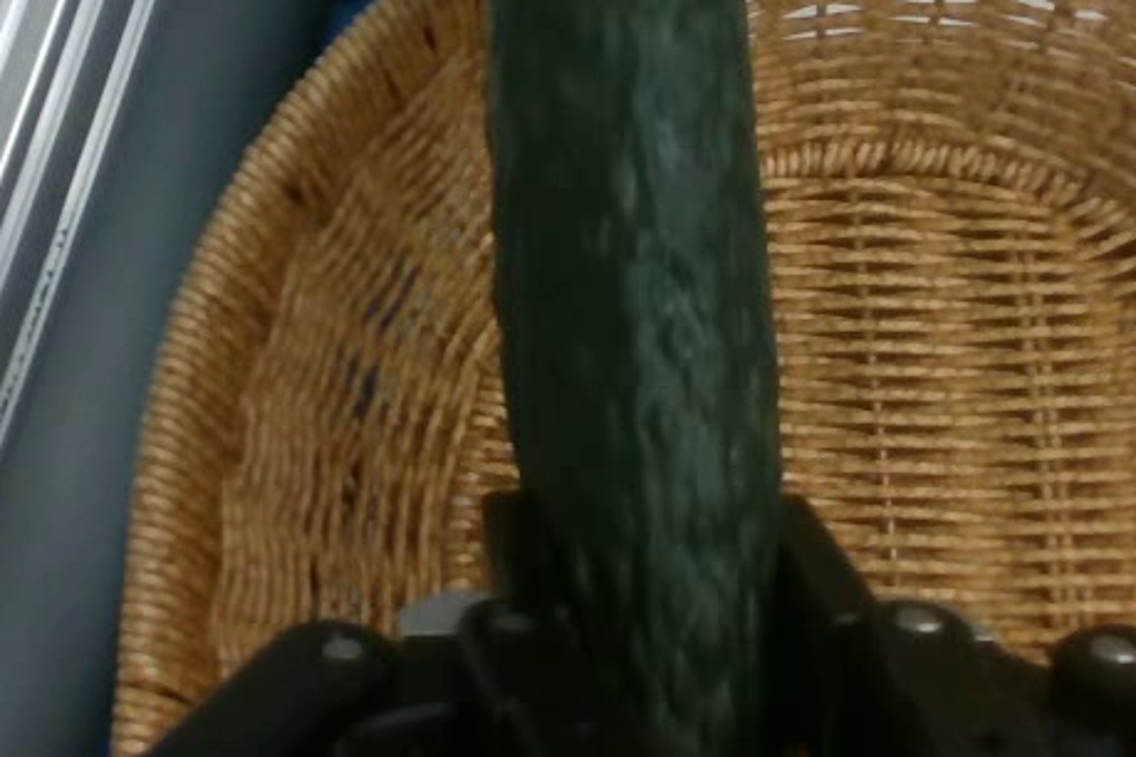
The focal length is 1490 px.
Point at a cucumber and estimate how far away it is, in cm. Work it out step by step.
Position in the image: (634, 312)
Edge pixels: (495, 264), (767, 252)
Size in pixels = √((767 - 495)² + (264 - 252)²) = 272 px
Actual size ≈ 2.7 cm
Distance = focal length · actual size / size in pixels = 1490 · 2.7 / 272 = 14.8 cm
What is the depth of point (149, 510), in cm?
26.6
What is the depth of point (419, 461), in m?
0.303
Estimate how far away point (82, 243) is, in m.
0.489
